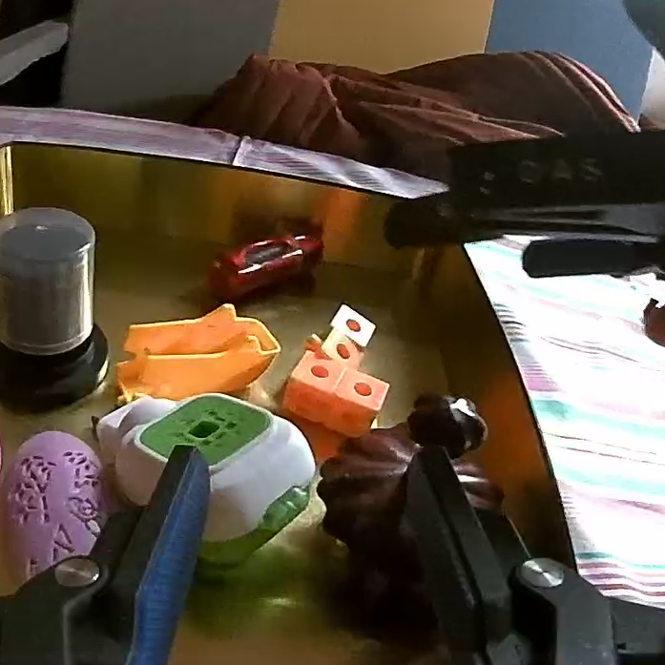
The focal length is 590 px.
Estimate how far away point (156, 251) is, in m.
0.341
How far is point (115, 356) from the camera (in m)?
0.263
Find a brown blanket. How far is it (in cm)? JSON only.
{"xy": [403, 121], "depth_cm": 54.0}
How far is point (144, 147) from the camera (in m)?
0.472
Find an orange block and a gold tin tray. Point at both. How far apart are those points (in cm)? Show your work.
Orange block: pixel (339, 397), depth ≈ 23.8 cm
Gold tin tray: pixel (196, 220), depth ≈ 35.1 cm
Offset in the image plane ≈ 12.0 cm
Depth offset = 35.1 - 23.8 = 11.3 cm
Distance = √(offset in the image plane² + depth offset²) = √(12.0² + 11.3²) = 16.5 cm
